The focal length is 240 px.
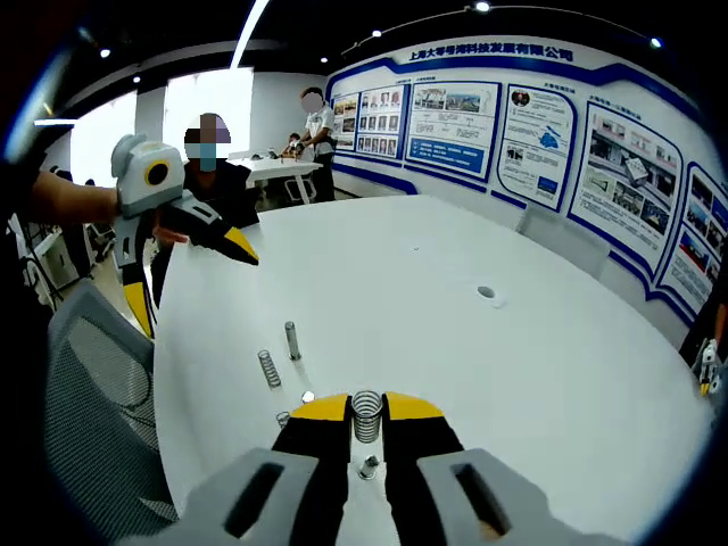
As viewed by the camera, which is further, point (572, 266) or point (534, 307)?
point (572, 266)

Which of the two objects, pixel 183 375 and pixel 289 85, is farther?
pixel 289 85

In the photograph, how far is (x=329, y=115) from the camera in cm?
217.3

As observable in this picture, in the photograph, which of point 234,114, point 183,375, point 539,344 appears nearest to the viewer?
point 183,375

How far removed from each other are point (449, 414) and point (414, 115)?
309.8 centimetres

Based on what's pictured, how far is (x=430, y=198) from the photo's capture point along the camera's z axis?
1.146 m

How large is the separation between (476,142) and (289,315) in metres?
2.416

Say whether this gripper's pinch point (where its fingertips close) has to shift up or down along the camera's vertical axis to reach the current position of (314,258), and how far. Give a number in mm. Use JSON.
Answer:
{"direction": "up", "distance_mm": 112}

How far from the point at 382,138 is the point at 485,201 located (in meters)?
1.802

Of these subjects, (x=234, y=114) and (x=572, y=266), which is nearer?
(x=572, y=266)

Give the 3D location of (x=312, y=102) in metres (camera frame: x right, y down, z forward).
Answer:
(-0.618, -1.965, 2.054)

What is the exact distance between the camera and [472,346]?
13.10 inches

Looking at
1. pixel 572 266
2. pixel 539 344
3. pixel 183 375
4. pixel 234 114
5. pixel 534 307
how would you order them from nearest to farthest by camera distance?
pixel 183 375 < pixel 539 344 < pixel 534 307 < pixel 572 266 < pixel 234 114

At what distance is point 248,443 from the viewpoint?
7.23 inches

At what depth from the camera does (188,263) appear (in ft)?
1.519

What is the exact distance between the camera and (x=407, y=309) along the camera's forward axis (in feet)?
1.297

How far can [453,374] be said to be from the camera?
0.940ft

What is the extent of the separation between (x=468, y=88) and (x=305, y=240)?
2.459 metres

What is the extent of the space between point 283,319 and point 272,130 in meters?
4.705

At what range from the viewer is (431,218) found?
0.847 meters

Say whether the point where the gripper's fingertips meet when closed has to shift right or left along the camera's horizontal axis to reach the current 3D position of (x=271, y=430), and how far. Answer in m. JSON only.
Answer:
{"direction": "left", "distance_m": 0.106}

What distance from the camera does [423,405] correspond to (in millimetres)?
90

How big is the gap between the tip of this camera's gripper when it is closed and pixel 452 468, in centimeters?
8.1

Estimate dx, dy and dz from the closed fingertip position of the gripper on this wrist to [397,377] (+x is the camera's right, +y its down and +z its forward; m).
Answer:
(0.032, 0.057, 0.156)

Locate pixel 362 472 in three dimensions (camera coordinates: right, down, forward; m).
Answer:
(-0.006, 0.179, 0.173)

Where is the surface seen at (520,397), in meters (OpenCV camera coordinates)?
(0.206, 0.158, 0.250)

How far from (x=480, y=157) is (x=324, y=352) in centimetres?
239.1
